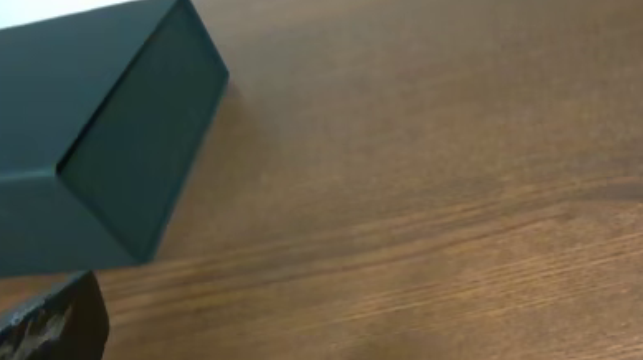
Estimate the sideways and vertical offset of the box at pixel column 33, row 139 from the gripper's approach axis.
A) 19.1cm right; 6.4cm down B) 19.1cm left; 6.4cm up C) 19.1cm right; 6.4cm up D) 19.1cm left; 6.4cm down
D
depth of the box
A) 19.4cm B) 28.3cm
B
